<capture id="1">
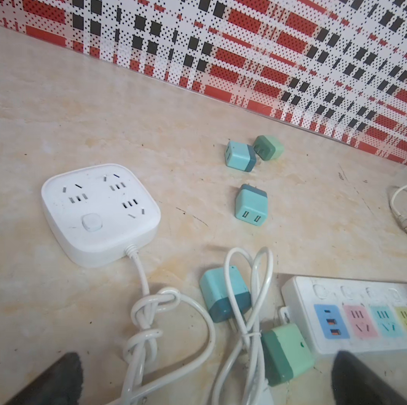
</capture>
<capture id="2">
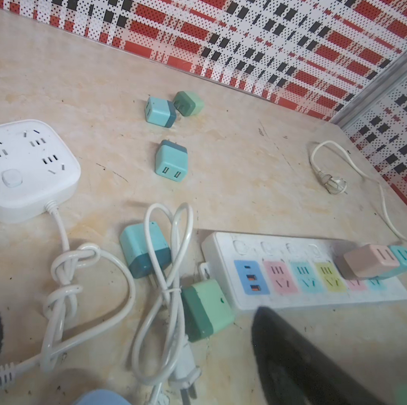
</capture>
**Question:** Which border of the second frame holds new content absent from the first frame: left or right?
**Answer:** right

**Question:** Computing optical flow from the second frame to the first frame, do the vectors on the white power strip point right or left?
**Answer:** right

